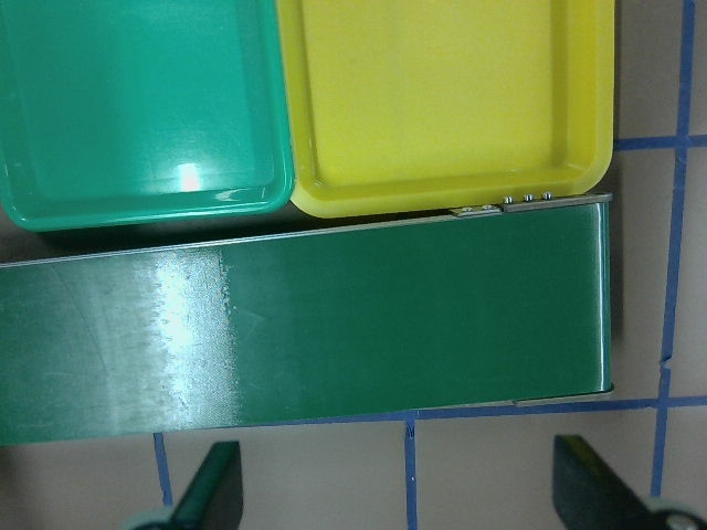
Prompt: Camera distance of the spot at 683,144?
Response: 42.9 cm

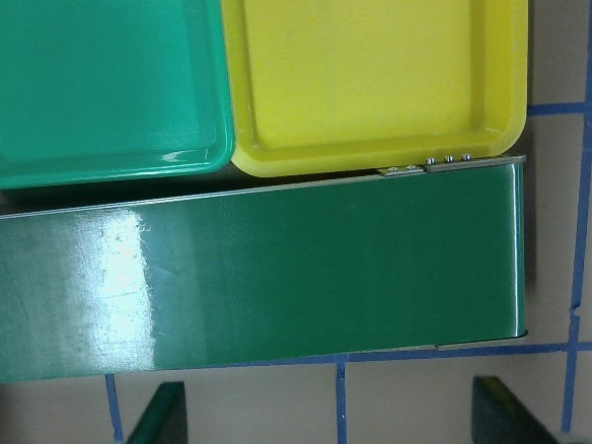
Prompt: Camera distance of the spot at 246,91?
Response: 42.5 cm

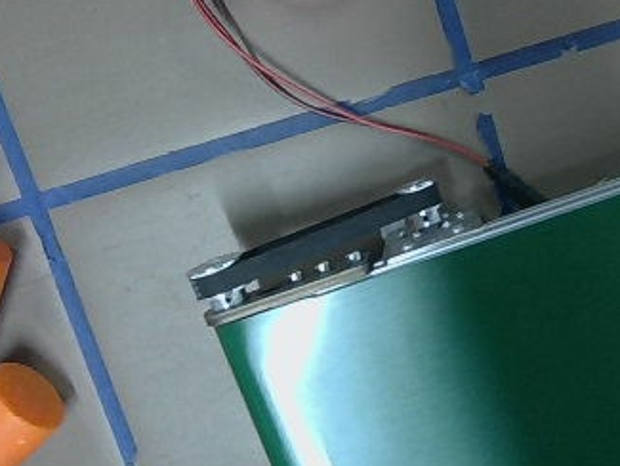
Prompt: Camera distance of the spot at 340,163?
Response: 46.7 cm

